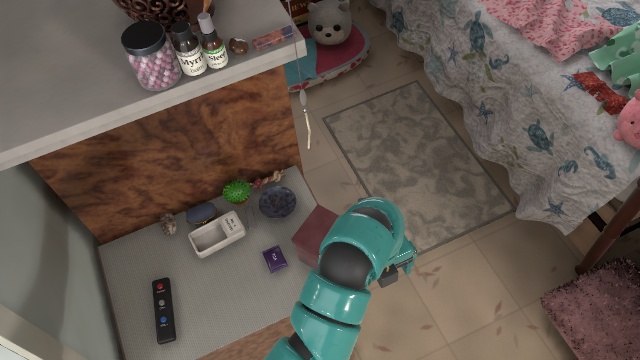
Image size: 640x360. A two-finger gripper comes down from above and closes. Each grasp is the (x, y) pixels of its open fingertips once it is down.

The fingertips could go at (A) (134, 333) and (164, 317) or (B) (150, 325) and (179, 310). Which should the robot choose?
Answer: B

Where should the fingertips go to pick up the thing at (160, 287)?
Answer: [[152, 312], [177, 305]]

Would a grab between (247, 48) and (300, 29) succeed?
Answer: No

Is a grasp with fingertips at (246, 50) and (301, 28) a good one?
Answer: No

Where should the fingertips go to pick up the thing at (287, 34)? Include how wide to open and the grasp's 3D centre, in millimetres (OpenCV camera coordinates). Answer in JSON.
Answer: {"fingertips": [[268, 30], [280, 48]], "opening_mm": 43, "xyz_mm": [-66, -205, 805]}

